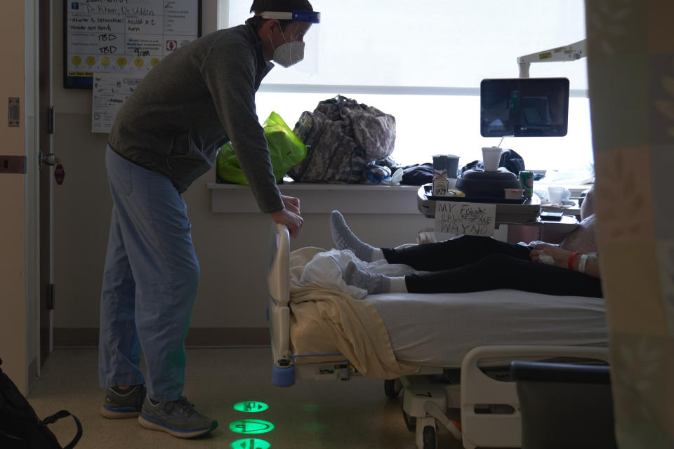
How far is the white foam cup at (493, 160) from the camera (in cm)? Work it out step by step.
Edge pixels: (492, 146), (491, 171)
True size ≈ 9.2 cm
Size in pixels = √((492 - 491)² + (171 - 146)²) = 25 px
Focal length ≈ 640 px
Depth = focal length × true size / size in pixels = 640 × 9.2 / 25 = 235.5 cm
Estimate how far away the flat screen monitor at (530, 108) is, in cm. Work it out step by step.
Edge pixels: (479, 108), (568, 107)
True size ≈ 35.3 cm
Size in pixels = √((568 - 479)² + (108 - 107)²) = 89 px
Depth = focal length × true size / size in pixels = 640 × 35.3 / 89 = 253.8 cm
